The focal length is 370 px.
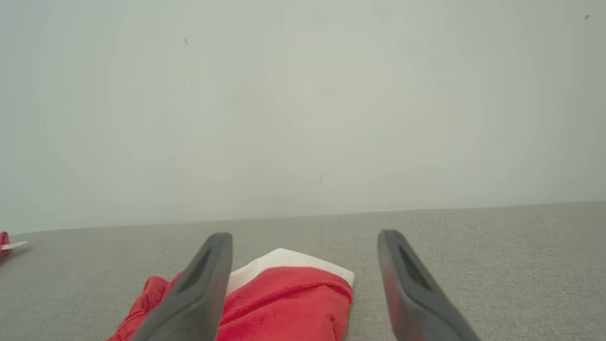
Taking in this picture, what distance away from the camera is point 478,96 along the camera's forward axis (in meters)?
0.548

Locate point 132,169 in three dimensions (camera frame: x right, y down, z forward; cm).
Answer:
(-32.5, -0.2, 71.2)

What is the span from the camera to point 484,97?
54.6cm

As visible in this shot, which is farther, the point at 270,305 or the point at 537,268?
the point at 537,268

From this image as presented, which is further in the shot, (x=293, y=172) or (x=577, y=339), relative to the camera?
(x=293, y=172)

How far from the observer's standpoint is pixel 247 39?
60.1 cm

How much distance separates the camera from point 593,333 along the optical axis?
218mm

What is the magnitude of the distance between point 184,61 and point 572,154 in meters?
0.625

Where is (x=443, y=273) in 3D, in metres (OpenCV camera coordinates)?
(0.124, 0.089, 0.306)

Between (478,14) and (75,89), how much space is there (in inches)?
26.62

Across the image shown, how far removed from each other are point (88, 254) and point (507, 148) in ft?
2.003

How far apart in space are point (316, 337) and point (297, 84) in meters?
0.454

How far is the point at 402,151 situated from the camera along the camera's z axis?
1.946ft

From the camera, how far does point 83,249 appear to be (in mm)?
473

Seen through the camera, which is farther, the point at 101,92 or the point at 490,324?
the point at 101,92

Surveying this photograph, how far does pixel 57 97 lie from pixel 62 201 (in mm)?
214

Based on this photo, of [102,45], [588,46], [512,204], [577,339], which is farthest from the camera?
[102,45]

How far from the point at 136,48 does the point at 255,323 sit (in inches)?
22.21

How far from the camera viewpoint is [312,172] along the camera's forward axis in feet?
2.090

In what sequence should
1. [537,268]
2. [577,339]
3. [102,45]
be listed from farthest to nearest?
[102,45] → [537,268] → [577,339]

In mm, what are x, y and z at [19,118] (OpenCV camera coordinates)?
(-551, -100, 738)

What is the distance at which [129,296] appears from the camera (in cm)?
34.1

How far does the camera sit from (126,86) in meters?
0.670
